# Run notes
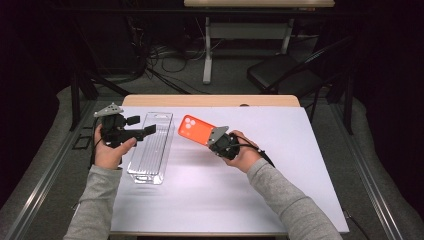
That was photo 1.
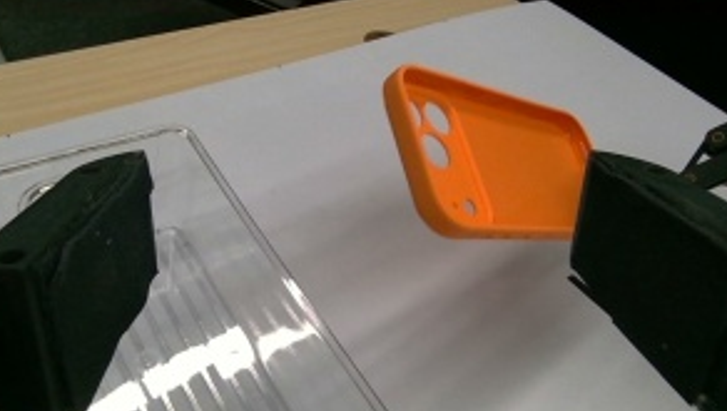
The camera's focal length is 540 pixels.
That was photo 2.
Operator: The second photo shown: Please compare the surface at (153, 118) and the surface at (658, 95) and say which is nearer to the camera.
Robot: the surface at (153, 118)
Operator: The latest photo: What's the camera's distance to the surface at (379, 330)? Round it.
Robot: 29 centimeters
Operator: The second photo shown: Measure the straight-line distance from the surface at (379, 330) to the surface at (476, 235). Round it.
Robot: 11 centimeters
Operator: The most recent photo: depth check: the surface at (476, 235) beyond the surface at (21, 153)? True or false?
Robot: false
